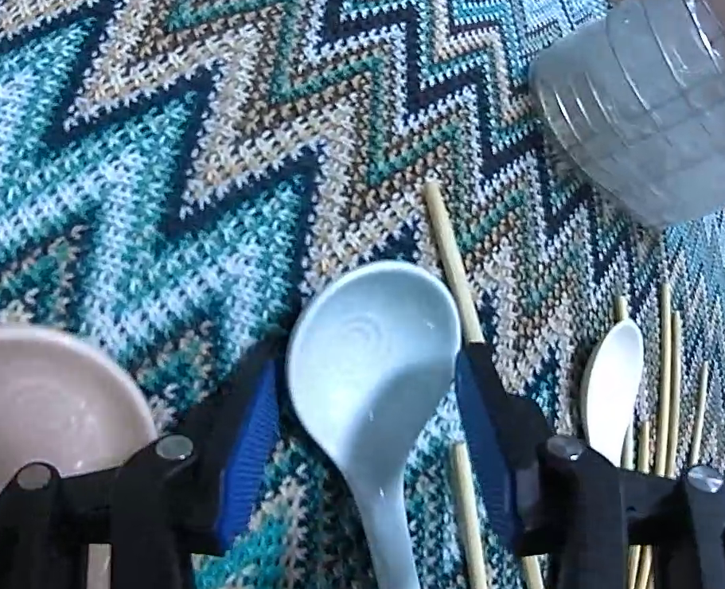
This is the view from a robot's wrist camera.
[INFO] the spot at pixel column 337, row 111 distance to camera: 151 mm
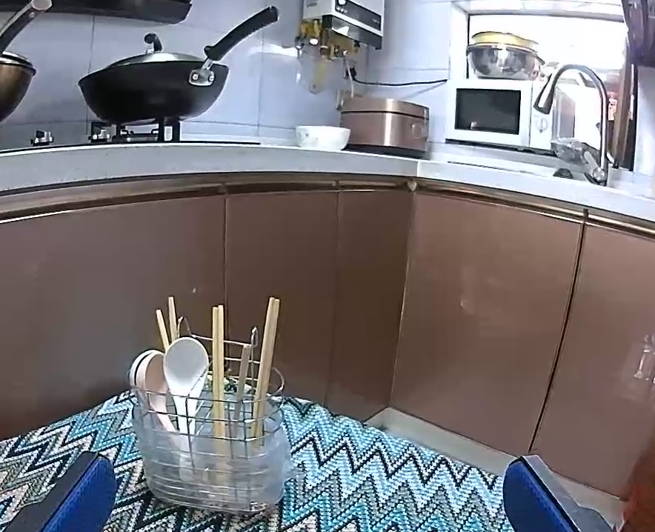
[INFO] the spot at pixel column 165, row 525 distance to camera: 358 mm
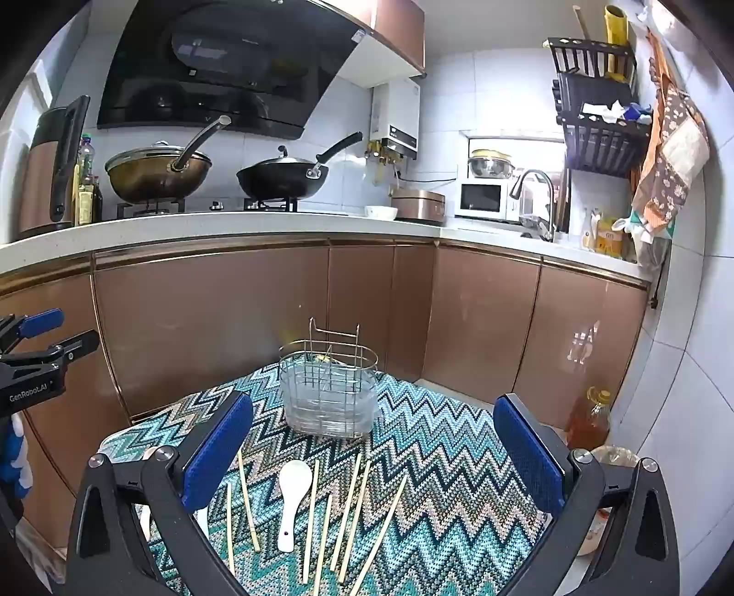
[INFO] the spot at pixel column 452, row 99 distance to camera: 1448 mm
